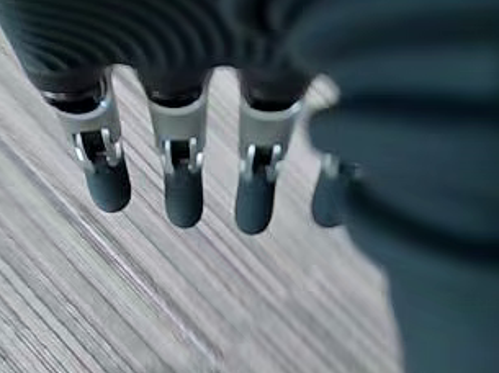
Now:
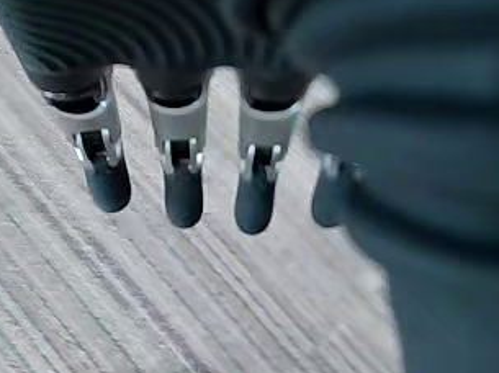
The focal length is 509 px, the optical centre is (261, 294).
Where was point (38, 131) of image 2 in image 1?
[26, 105]
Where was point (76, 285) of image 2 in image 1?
[62, 244]
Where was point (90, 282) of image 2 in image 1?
[76, 241]
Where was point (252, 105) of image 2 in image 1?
on the gripper
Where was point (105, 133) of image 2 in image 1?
on the gripper
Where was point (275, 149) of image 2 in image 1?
on the gripper
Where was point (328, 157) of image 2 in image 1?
on the gripper
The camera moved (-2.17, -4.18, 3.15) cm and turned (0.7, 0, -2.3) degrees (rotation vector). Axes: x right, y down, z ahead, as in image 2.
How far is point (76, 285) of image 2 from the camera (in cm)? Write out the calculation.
Match in image 1: (62, 244)
Lens distortion: small
Corrected for the turn = (62, 244) rotated by (-0.7, 0, 2.3) degrees = (64, 242)
Disparity in y = 242 - 285 = -43 px
Pixels from centre = 242 - 294 = -52 px
Depth = (focal length * move down - pixels from centre * move ahead) / disparity = (509 * (-4.18) - (-52) * 3.15) / (-43) = (-2127.62 - (-163.8)) / (-43) = -1963.82 / (-43) = 45.7 cm
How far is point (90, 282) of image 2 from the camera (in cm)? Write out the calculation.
Match in image 1: (76, 241)
Lens distortion: small
Corrected for the turn = (76, 241) rotated by (-0.7, 0, 2.3) degrees = (78, 240)
Disparity in y = 240 - 282 = -42 px
Pixels from centre = 240 - 294 = -54 px
Depth = (focal length * move down - pixels from centre * move ahead) / disparity = (509 * (-4.18) - (-54) * 3.15) / (-42) = (-2127.62 - (-170.1)) / (-42) = -1957.52 / (-42) = 46.6 cm
